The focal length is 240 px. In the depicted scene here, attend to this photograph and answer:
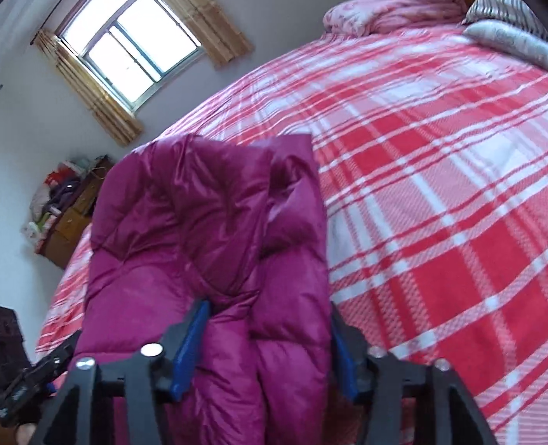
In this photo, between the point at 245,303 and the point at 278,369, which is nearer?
the point at 278,369

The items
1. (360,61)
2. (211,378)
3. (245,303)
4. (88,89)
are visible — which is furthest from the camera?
(88,89)

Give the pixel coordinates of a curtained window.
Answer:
(133, 45)

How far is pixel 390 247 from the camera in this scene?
0.422 feet

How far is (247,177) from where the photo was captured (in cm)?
12.8

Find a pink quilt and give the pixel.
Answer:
[392,7]

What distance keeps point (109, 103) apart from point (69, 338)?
7.853 ft

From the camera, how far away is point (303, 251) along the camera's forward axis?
117mm

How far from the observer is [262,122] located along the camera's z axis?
1.267ft

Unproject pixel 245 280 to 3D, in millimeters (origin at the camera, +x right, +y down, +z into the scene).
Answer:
(-14, 29, 116)

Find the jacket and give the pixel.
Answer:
[207,228]

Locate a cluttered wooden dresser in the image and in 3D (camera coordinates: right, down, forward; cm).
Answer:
(66, 217), at (-170.3, -9.5, 142.8)

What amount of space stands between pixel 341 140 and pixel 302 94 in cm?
21.5

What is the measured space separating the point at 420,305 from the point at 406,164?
0.370ft

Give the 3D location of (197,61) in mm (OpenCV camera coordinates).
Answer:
(-621, -1393, 1627)

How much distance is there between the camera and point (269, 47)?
157.5 cm

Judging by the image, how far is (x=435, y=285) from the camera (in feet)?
0.33

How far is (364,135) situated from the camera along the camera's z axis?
8.50 inches

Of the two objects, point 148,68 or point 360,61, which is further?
point 148,68

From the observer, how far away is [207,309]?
0.11m

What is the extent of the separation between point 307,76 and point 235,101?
25.5 cm
